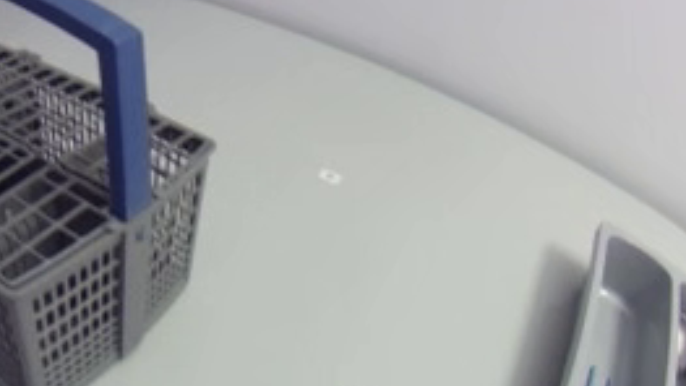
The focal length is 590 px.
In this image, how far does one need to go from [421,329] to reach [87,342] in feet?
0.77

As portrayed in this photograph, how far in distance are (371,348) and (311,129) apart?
0.845 feet

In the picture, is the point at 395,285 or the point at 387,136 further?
the point at 387,136

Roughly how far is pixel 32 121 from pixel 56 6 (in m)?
0.11

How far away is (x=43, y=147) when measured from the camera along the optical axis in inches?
10.92

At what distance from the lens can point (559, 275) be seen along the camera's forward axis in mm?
515

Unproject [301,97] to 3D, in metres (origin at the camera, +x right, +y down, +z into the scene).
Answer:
(-0.042, -0.101, 0.629)

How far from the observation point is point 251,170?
505 millimetres

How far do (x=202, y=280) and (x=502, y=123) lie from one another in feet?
1.51

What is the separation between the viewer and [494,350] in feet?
1.38

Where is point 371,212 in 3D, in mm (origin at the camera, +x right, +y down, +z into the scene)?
(25, 16, 504)

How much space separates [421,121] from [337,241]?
9.51 inches

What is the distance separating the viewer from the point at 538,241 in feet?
1.78

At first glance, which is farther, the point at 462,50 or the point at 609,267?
the point at 462,50

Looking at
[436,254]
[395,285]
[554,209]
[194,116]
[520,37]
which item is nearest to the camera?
[395,285]

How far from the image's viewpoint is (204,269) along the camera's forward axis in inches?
15.90

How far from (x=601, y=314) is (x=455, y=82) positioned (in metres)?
0.35

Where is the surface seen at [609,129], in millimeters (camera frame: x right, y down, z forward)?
(332, -84, 678)

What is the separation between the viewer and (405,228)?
50.1 cm

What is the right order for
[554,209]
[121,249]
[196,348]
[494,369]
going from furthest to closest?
[554,209]
[494,369]
[196,348]
[121,249]

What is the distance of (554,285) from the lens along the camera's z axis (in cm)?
50.1

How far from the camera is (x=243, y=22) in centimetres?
75.6

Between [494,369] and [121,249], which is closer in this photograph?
[121,249]
